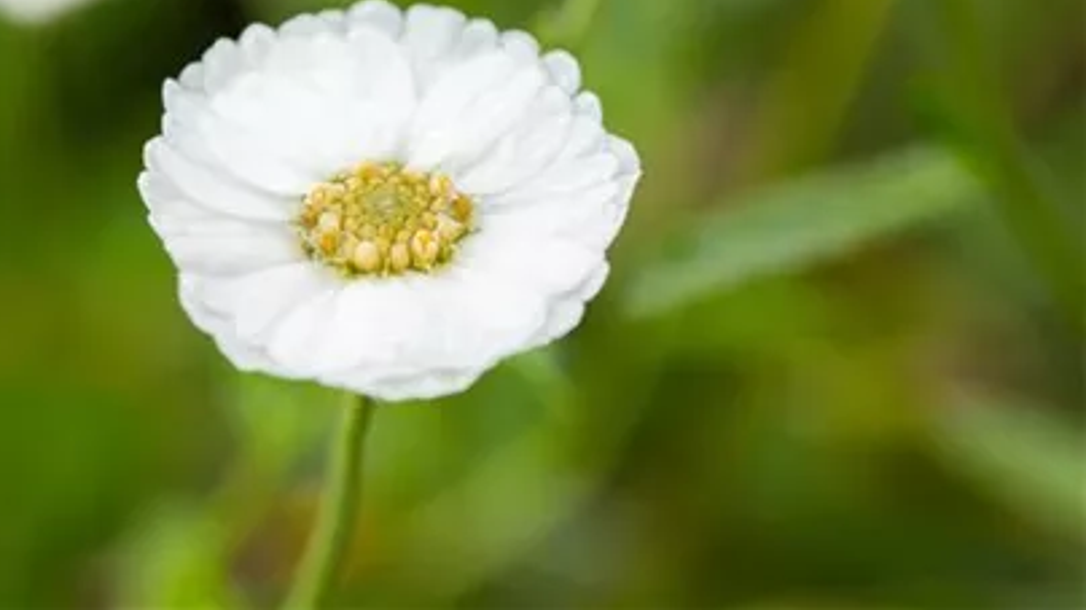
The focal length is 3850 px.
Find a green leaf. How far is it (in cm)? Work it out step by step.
Location: (802, 227)
Edges: (627, 294), (966, 170)
Apparent size = sqrt((966 - 627)^2 + (294 - 170)^2) = 361 px
True size: about 1.4 cm
Depth = focal length * true size / apparent size = 3850 * 1.4 / 361 = 14.9 cm
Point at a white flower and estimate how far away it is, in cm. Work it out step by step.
Location: (383, 200)
Edges: (141, 189), (624, 200)
Apparent size = sqrt((624 - 141)^2 + (200 - 189)^2) = 483 px
True size: about 1.6 cm
Depth = focal length * true size / apparent size = 3850 * 1.6 / 483 = 12.8 cm
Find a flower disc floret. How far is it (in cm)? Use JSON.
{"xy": [385, 221], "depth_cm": 12.6}
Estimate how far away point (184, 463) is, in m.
0.180
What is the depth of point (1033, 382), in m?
0.191
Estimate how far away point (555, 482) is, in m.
0.177
